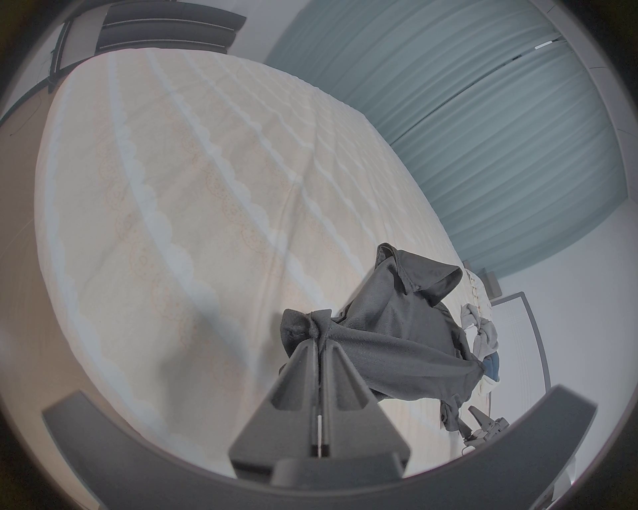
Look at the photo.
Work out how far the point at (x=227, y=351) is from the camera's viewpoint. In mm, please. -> Estimated at 91 millimeters.
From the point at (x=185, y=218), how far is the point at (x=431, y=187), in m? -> I'd say 1.649 meters.
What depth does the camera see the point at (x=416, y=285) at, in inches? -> Somewhere near 9.1 inches.
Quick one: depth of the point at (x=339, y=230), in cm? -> That's 21.1 centimeters.
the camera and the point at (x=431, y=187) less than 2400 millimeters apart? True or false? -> True.
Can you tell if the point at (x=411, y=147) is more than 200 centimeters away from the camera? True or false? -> False.
